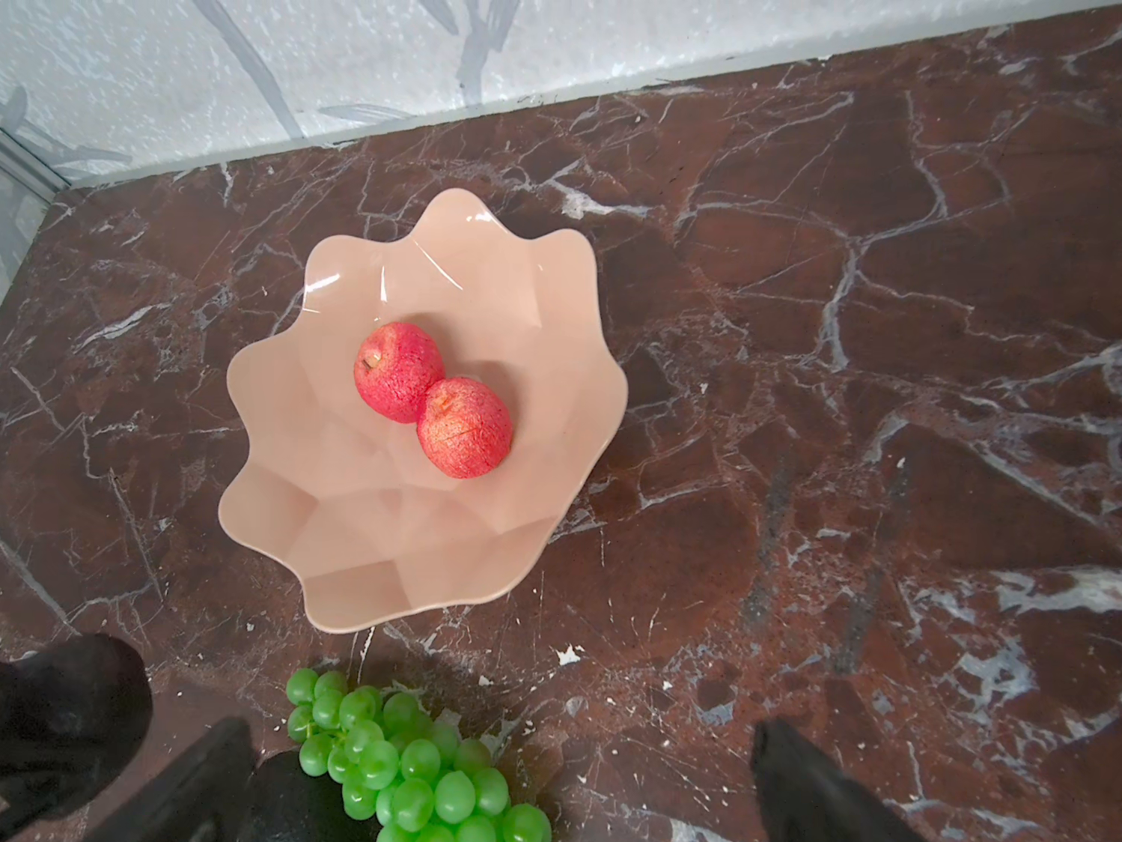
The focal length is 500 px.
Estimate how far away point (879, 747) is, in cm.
22.7
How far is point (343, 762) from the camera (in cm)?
25.3
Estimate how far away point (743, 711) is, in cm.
24.7
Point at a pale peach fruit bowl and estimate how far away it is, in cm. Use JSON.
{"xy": [388, 544], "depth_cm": 31.3}
